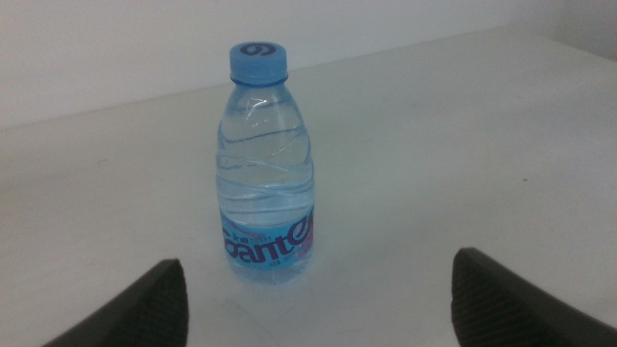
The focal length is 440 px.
**Question:** Could you work out how far sideways the hand must move to line up with the bottle at <267, 164> (cm)? Roughly is fine. Use a full sentence.
**Answer:** The lateral move that lines the hand up with the bottle at <267, 164> is 3 cm to the left.

